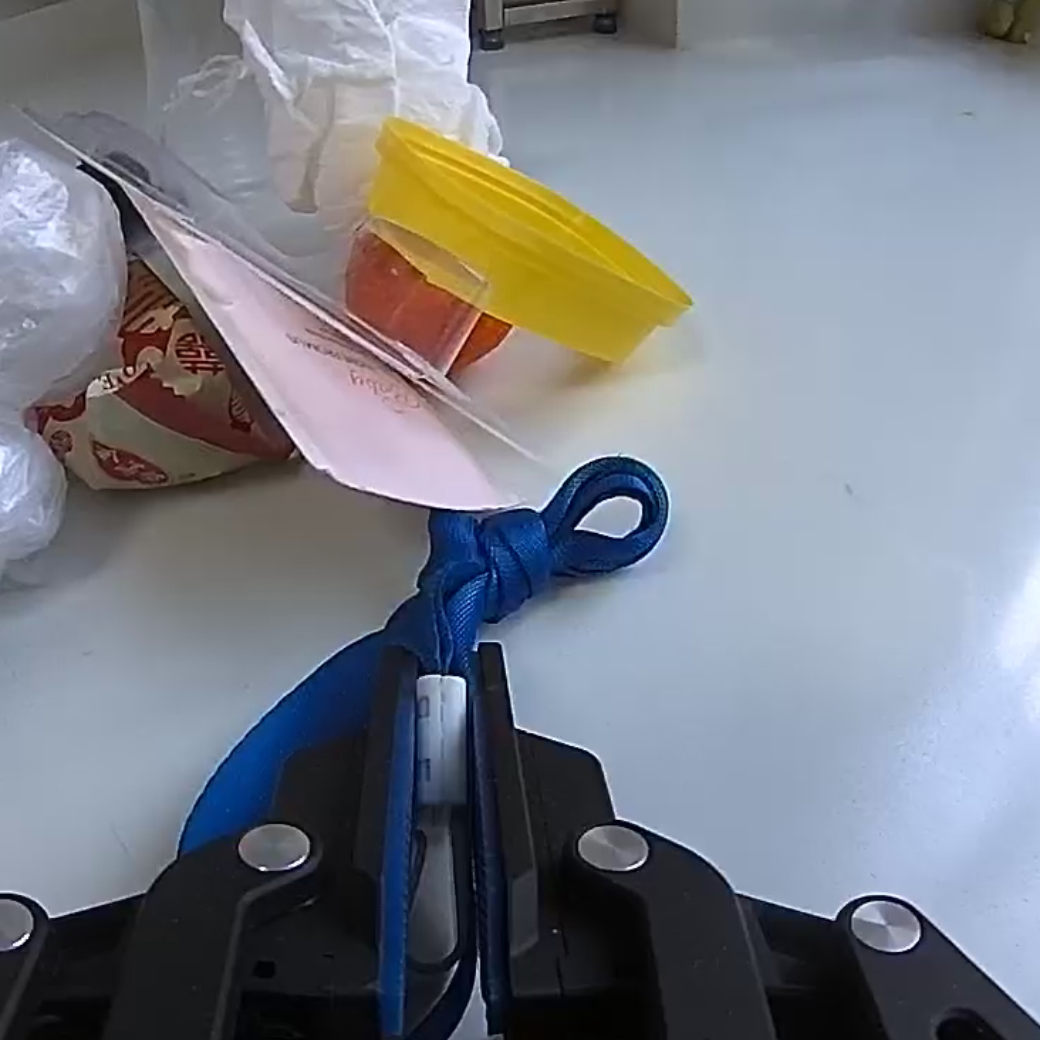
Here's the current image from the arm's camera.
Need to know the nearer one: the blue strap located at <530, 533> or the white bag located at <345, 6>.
The blue strap.
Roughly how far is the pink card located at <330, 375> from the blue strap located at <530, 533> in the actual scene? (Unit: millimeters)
47 millimetres.
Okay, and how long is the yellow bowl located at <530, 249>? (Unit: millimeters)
68 millimetres.
